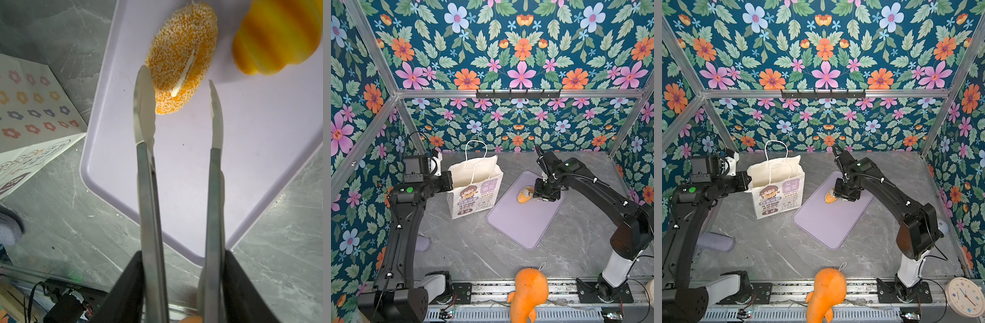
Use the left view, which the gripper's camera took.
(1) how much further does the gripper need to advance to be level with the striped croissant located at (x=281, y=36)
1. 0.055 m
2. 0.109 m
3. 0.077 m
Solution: 2
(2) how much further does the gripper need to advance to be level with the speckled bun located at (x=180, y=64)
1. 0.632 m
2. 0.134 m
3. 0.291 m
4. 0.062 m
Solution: 2
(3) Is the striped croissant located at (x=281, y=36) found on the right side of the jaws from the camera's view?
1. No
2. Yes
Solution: 2
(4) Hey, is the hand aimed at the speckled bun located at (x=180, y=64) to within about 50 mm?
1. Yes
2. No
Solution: 2
